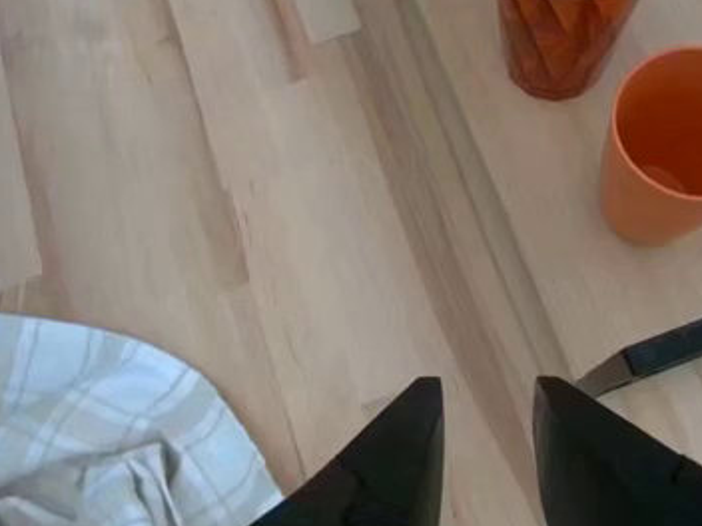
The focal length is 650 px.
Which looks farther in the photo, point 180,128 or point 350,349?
point 180,128

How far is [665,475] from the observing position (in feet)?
0.22

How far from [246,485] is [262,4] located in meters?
0.36

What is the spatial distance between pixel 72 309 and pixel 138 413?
100 mm

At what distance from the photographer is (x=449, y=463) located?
0.40m

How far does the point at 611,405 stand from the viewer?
1.271 feet

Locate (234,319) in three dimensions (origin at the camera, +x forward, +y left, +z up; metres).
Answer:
(0.451, 0.077, -0.039)

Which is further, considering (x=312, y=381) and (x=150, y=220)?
(x=150, y=220)

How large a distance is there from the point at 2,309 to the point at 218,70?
230 millimetres

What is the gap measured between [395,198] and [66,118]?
26.1 centimetres

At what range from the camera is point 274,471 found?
0.41 metres

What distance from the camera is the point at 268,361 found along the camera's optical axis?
1.436ft

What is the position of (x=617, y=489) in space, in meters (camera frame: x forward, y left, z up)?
(0.070, -0.030, -0.026)

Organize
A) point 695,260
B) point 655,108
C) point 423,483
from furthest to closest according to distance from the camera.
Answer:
point 695,260, point 655,108, point 423,483

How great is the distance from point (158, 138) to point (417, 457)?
0.47m

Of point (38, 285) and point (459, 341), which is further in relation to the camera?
point (38, 285)

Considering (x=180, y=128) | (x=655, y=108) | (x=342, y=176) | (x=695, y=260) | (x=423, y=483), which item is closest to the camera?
(x=423, y=483)

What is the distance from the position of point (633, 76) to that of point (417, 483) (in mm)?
281

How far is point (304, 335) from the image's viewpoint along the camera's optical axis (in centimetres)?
43.9

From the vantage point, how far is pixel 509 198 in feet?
1.30

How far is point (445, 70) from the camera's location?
0.43 meters

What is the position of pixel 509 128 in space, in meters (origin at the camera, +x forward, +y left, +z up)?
(0.410, -0.102, 0.086)

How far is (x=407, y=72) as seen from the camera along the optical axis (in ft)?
1.59
